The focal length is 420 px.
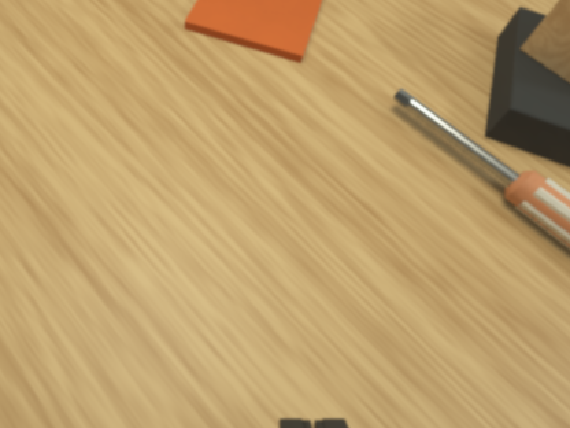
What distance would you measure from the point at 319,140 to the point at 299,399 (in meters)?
0.136

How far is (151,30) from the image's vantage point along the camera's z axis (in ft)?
0.853

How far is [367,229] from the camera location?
0.706 ft

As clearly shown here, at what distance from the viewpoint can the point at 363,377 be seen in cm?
17.6

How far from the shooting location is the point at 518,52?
0.275 meters

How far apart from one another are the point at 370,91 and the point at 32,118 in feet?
0.633

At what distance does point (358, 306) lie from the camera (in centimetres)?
19.3

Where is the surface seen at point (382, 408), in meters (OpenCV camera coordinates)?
(0.039, 0.078, 0.172)

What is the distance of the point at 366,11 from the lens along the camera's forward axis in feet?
1.021

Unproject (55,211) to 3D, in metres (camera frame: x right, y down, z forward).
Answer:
(-0.106, -0.001, 0.185)

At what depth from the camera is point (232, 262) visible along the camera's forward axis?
190 millimetres

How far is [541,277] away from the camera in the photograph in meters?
0.222
